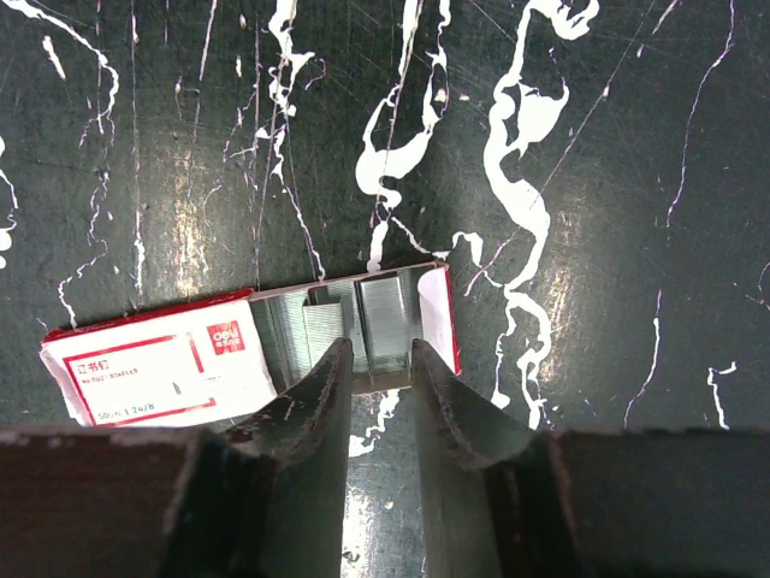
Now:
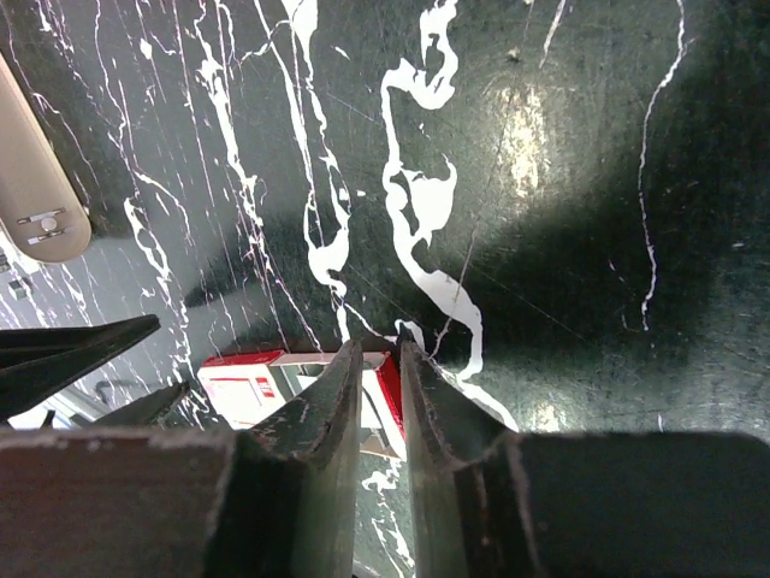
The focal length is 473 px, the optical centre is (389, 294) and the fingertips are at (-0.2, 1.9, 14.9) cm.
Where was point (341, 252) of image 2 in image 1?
[411, 157]
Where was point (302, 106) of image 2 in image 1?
out of view
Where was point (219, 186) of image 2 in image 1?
[232, 53]
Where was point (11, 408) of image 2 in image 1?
out of view
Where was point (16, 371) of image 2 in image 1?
out of view
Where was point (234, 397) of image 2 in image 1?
[133, 376]
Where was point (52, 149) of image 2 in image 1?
out of view
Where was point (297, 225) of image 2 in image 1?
[357, 122]
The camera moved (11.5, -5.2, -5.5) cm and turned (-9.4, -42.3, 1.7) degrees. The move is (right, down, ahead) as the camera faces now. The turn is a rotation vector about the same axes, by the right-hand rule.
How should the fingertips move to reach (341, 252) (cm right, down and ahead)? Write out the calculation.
Same point in image 1: (411, 157)
Lens distortion: small
Corrected for the turn = (411, 157) rotated by (9.4, 42.3, -1.7) degrees = (877, -26)
Disparity in x = 877 - 341 = 536 px
Pixels from centre = 877 - 389 = 488 px
Depth = (focal length × move right - pixels from centre × move ahead) / disparity = (473 × 11.5 - 488 × (-5.5)) / 536 = (5439.5 - (-2684)) / 536 = 8123.5 / 536 = 15.2 cm
Right of the camera = (x - centre x) × depth / focal length = (341 - 389) × 15.2 / 473 = -1.5 cm
Down from the camera = (y - centre y) × depth / focal length = (252 - 294) × 15.2 / 473 = -1.3 cm
Offset = (right, down, depth) - fingertips = (-1.5, -1.3, 15.2) - (-0.2, 1.9, 14.9) = (-1.3, -3.2, 0.3) cm
Between the fingers? no
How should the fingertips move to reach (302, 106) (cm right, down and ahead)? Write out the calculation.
Same point in image 1: out of view, so can't triangulate
Depth ≈ 13.4 cm
Right of the camera = (x - centre x) × depth / focal length = (302 - 389) × 13.4 / 473 = -2.5 cm
Down from the camera = (y - centre y) × depth / focal length = (106 - 294) × 13.4 / 473 = -5.3 cm
Offset = (right, down, depth) - fingertips = (-2.5, -5.3, 13.4) - (-0.2, 1.9, 14.9) = (-2.3, -7.2, -1.5) cm
Between the fingers? no
